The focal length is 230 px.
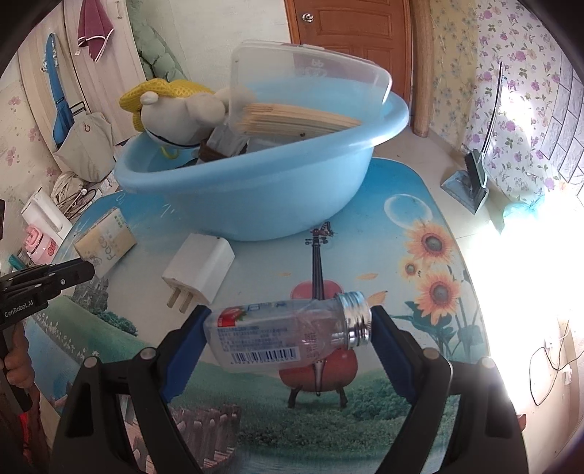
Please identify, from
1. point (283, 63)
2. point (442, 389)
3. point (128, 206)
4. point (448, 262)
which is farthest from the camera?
point (128, 206)

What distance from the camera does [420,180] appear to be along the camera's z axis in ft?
0.702

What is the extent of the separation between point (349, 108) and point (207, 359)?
18.3 centimetres

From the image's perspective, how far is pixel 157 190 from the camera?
0.092 meters

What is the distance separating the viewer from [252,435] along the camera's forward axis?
9.2 centimetres

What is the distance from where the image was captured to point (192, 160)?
0.688ft

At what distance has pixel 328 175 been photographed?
4.78 inches

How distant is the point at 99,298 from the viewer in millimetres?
165

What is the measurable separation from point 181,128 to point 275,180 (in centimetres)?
10.0

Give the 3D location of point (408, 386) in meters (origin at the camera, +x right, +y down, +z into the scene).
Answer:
(0.043, 0.051, 0.061)

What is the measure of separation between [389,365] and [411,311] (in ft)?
0.200

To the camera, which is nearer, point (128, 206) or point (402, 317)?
point (402, 317)

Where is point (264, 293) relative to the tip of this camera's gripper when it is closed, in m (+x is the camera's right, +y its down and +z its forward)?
(-0.018, -0.004, 0.023)

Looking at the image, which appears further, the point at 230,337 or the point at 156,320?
the point at 156,320

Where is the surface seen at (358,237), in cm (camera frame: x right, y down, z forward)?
(5.5, -0.7, 17.4)

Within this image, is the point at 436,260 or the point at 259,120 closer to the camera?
the point at 259,120

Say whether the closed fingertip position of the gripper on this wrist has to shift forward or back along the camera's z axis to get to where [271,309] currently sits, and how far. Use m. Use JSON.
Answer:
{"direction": "back", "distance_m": 0.025}

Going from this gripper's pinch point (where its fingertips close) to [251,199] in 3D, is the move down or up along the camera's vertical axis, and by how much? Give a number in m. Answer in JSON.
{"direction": "up", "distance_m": 0.063}

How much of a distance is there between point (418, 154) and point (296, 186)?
1491 mm

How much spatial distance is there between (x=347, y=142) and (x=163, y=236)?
0.199 metres

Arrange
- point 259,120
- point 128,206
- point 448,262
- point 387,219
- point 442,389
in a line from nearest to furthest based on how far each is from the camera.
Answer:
point 442,389
point 259,120
point 448,262
point 387,219
point 128,206

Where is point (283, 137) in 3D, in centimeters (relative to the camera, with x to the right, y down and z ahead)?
(-0.4, -6.6, 12.5)

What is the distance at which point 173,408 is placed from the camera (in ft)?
0.335

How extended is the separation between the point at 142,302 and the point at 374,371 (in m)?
0.183

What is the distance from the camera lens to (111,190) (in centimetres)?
73.6

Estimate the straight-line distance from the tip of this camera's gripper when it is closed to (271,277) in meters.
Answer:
0.037

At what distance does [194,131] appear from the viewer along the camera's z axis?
5.82 inches
